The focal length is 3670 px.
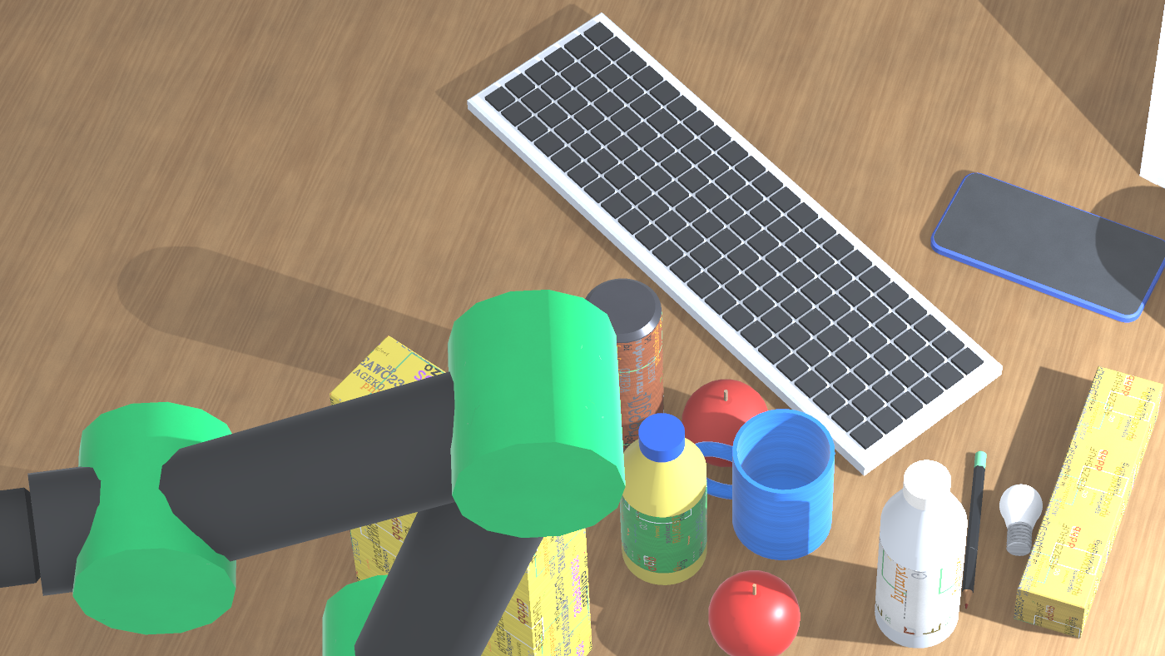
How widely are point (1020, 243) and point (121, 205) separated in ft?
2.143

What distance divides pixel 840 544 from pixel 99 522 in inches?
23.81

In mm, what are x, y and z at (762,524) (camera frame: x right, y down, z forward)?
(120, 131, 2451)

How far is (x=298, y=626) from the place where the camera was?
246.2 centimetres

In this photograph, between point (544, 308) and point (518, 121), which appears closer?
point (544, 308)

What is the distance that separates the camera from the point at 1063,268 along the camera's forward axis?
260.8 cm

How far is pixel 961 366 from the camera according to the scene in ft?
8.366

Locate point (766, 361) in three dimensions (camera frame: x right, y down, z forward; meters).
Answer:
(0.129, 0.024, 2.561)

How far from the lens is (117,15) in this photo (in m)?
2.788

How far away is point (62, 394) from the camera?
2.581 m

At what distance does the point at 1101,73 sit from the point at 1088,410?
336 mm

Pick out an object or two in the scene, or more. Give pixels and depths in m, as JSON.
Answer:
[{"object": "bottle", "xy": [664, 504], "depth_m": 2.393}, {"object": "bulb", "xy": [1020, 517], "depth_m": 2.467}]

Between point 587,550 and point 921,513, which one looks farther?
point 587,550

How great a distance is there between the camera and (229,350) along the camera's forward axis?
2598mm

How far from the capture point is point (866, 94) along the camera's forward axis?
2.719 meters

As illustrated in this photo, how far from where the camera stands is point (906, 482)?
91.49 inches

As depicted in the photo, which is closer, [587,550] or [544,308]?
[544,308]

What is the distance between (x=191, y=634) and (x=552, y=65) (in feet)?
1.757
